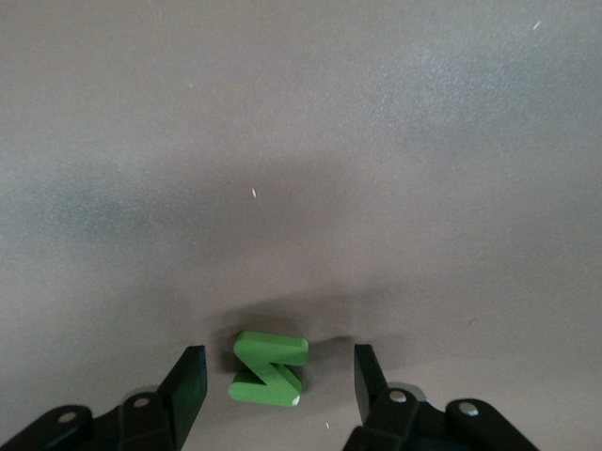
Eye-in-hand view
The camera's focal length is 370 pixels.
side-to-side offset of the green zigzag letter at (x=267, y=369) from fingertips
left: 0.5cm
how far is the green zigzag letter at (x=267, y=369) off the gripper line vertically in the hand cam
down: 0.1cm
